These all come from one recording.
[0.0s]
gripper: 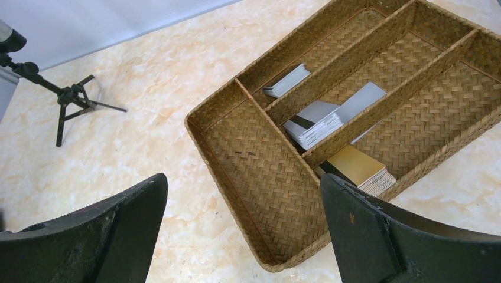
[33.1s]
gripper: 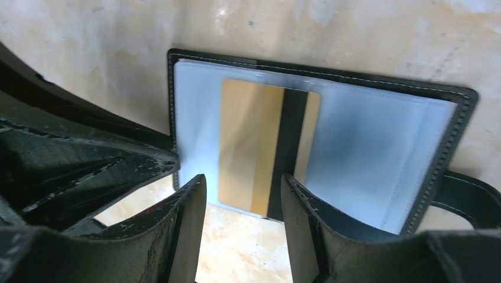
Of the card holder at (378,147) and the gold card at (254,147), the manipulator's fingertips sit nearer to the gold card.
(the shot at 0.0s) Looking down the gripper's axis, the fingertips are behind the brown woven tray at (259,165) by 137 millimetres.
